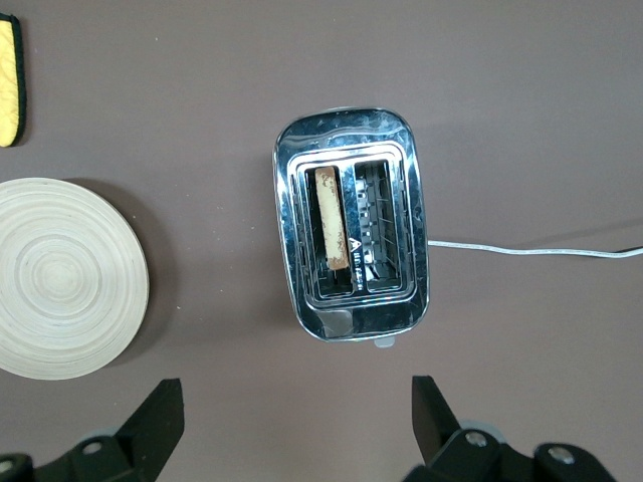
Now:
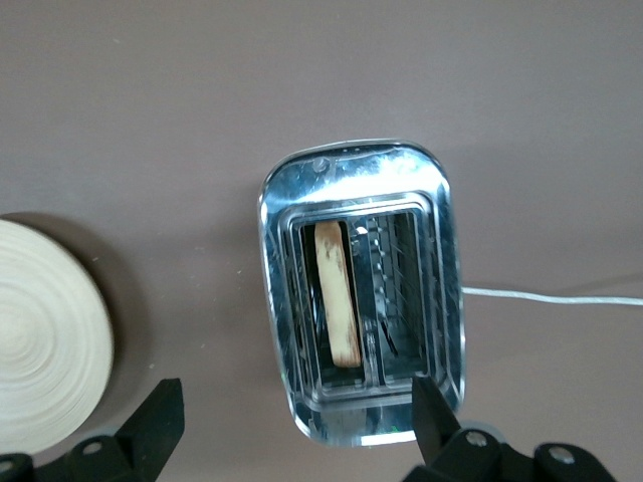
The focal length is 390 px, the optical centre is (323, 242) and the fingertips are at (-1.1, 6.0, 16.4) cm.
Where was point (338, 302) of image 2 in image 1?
[332, 216]
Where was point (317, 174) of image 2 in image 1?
[317, 130]
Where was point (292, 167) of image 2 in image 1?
[299, 125]
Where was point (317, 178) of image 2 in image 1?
[317, 133]
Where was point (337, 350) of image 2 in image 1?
[331, 254]
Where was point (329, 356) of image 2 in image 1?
[325, 270]
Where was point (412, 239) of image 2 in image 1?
[388, 182]
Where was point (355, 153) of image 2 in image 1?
[344, 115]
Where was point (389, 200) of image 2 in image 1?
[370, 151]
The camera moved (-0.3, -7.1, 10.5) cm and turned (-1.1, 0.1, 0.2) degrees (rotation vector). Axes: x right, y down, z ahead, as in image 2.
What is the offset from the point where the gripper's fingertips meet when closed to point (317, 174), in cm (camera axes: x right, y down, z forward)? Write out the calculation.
Same point in image 1: (317, 130)
Lens distortion: small
Without the rotation = (317, 130) rotated by (1.1, -0.1, -0.2) degrees = (316, 122)
Disparity in y = 122 - 174 = -52 px
Pixels from centre = 122 - 242 = -120 px
Depth = (focal length * move down - pixels from centre * move ahead) / disparity = (390 * (-7.1) - (-120) * 10.5) / (-52) = (-2769 - (-1260)) / (-52) = -1509 / (-52) = 29.0 cm
Right of the camera = (x - centre x) * depth / focal length = (317 - 323) * 29.0 / 390 = -0.4 cm
Down from the camera = (y - centre y) * depth / focal length = (174 - 242) * 29.0 / 390 = -5.1 cm
From the fingertips = (right, down, depth) - fingertips = (-0.4, -5.1, 29.0) - (-1.1, 6.0, 16.4) = (0.7, -11.1, 12.6) cm
Would closing now pinch that exact spot? no
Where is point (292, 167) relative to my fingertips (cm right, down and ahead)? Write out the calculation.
Same point in image 1: (299, 125)
Lens distortion: small
Without the rotation = (299, 125) rotated by (1.1, -0.1, -0.2) degrees = (298, 117)
Disparity in y = 117 - 167 = -50 px
Pixels from centre = 117 - 242 = -125 px
Depth = (focal length * move down - pixels from centre * move ahead) / disparity = (390 * (-7.1) - (-125) * 10.5) / (-50) = (-2769 - (-1312.5)) / (-50) = -1456.5 / (-50) = 29.1 cm
Right of the camera = (x - centre x) * depth / focal length = (292 - 323) * 29.1 / 390 = -2.3 cm
Down from the camera = (y - centre y) * depth / focal length = (167 - 242) * 29.1 / 390 = -5.6 cm
From the fingertips = (right, down, depth) - fingertips = (-2.3, -5.6, 29.1) - (-1.1, 6.0, 16.4) = (-1.2, -11.6, 12.7) cm
Would closing now pinch that exact spot? no
